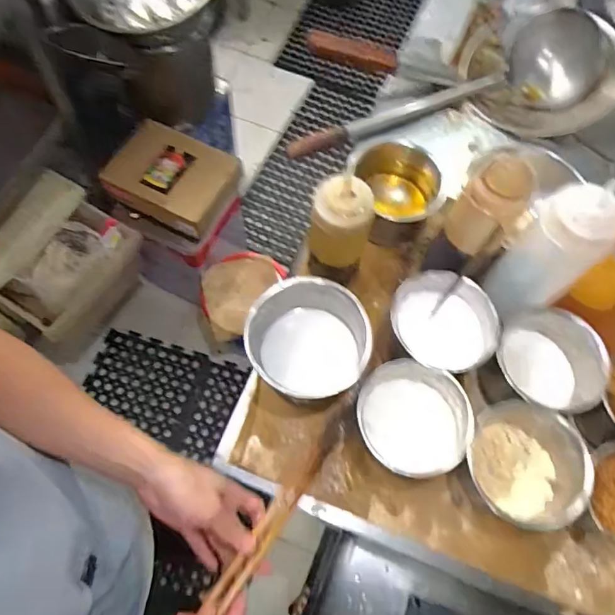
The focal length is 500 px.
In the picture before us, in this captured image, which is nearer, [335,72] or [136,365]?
[136,365]

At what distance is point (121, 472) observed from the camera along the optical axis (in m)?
0.457

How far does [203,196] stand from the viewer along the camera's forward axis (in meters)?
1.154

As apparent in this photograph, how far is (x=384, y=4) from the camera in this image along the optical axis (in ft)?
7.455

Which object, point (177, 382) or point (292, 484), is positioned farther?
point (177, 382)

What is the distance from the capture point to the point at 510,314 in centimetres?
59.8

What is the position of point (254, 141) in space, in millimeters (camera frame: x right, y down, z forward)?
(-191, -592, 1811)

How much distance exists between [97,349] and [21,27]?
84.5cm

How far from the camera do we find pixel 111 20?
1.054 meters

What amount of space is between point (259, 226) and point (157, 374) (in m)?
0.557

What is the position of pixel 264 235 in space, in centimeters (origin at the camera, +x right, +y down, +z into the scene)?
(-13.7, -22.6, 160.4)

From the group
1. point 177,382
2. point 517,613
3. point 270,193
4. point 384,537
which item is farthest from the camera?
point 270,193

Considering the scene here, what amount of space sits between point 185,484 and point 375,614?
311 mm

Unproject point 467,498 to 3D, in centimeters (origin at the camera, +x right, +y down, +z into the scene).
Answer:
(18.5, 22.1, 58.2)

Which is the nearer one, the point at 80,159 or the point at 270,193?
the point at 80,159

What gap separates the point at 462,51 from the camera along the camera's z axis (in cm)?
87.9

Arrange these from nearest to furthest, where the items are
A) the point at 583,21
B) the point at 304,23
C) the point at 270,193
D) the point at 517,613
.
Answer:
the point at 517,613, the point at 583,21, the point at 270,193, the point at 304,23

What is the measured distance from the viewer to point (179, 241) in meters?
1.220

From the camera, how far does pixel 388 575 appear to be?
0.605 m

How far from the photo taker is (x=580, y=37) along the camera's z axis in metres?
0.801

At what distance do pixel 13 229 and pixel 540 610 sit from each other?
1.190 m

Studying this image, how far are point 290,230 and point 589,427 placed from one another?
1186mm

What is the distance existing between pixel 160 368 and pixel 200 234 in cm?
45.9
